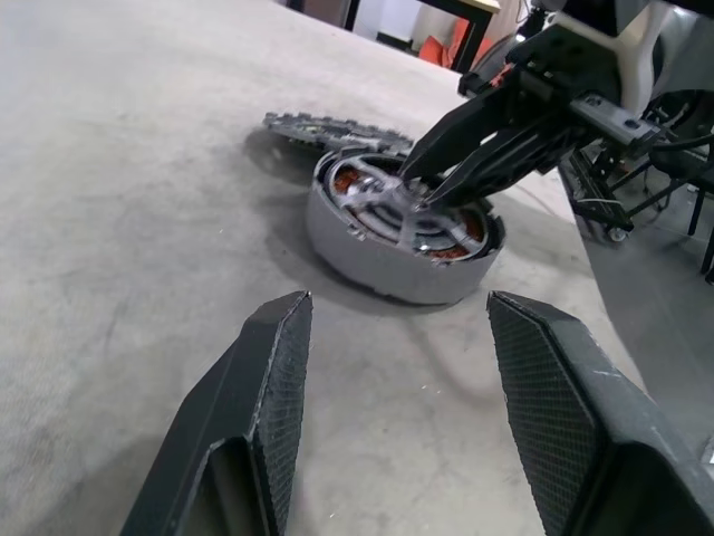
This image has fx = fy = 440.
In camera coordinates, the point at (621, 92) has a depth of 19.8 centimetres.
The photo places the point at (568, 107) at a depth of 19.3 centimetres.
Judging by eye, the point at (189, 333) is 13.7 centimetres from the camera.
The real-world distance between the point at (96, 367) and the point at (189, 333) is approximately 2.7 centimetres.
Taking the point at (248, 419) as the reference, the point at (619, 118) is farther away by 11.9 centimetres.
